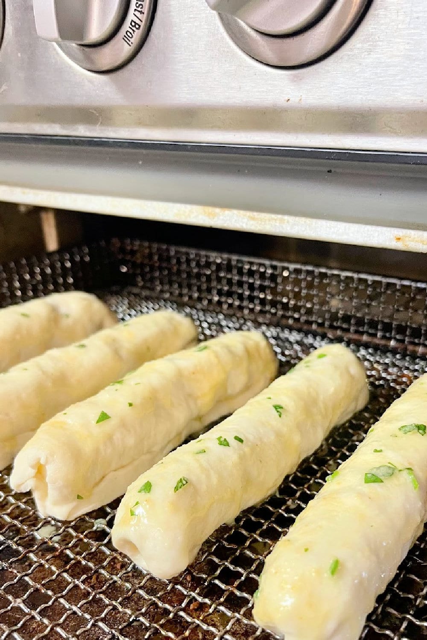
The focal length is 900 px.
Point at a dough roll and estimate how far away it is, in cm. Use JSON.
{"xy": [138, 422], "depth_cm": 33.8}
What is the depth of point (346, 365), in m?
0.368
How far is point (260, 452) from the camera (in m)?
0.319
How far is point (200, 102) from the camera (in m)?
0.287
